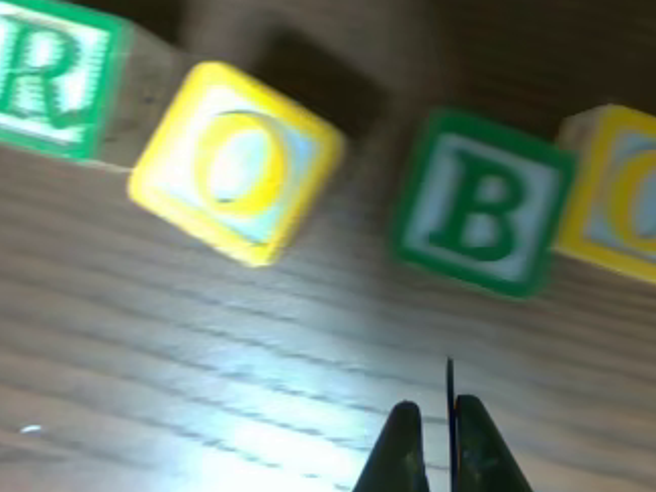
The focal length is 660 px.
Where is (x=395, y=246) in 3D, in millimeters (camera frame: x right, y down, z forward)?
(13, 0, 124)

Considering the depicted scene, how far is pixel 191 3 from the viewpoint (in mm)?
154

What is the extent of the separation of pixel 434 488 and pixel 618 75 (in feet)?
0.354

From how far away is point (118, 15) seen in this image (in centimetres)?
15.6

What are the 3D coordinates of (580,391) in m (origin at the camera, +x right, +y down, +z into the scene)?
(0.060, 0.035, 0.152)

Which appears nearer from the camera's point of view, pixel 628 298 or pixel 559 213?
pixel 559 213

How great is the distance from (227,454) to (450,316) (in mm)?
62

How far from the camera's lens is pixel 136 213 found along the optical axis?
0.526 feet

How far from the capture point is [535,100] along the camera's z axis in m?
0.146

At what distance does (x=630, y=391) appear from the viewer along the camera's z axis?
15.0 centimetres

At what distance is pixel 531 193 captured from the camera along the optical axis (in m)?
0.119

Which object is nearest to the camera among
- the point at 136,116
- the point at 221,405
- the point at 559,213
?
the point at 559,213

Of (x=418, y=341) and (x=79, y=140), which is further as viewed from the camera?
(x=418, y=341)

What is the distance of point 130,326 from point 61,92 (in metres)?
0.059

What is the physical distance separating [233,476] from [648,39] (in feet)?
0.468

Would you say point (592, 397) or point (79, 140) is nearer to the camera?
point (79, 140)

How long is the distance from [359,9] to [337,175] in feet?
0.127

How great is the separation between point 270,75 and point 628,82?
0.273ft

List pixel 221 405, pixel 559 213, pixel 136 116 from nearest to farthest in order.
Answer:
pixel 559 213
pixel 136 116
pixel 221 405

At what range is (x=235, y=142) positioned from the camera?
0.412 feet

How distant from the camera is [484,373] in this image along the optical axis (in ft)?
0.505

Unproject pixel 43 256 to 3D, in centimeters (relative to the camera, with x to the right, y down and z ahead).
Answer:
(-6.5, 0.2, 16.4)

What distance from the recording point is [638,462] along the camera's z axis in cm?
15.2
